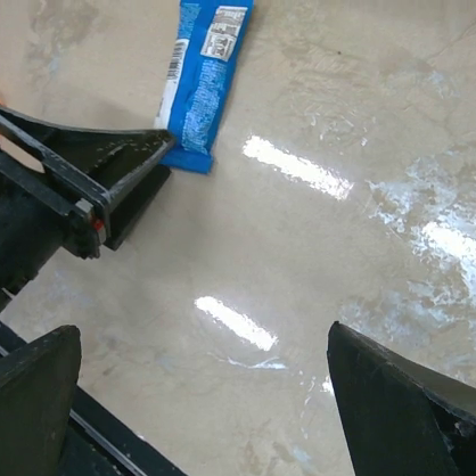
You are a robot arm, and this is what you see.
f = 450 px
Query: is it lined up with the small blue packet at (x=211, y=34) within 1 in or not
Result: yes
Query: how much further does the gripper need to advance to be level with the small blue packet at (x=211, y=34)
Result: 27.8 cm
